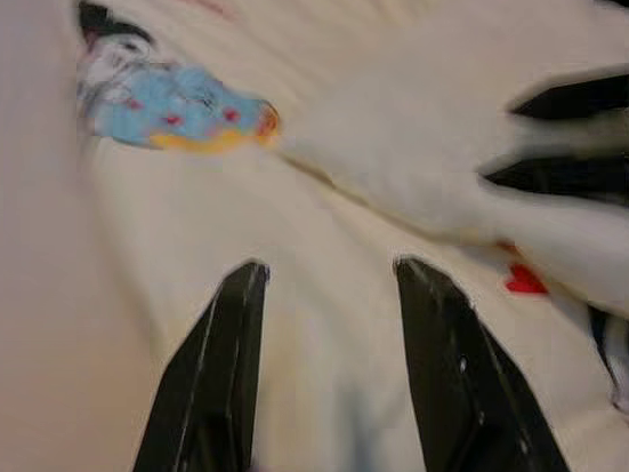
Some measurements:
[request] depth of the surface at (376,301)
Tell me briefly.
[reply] Somewhere near 23.8 cm.
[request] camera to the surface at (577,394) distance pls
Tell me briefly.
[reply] Depth: 23.2 cm.
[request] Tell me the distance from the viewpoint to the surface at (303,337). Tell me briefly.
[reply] Estimated at 21.5 cm.
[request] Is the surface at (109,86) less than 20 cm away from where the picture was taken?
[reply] no
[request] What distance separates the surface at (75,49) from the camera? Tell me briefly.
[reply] 42.4 cm, roughly.
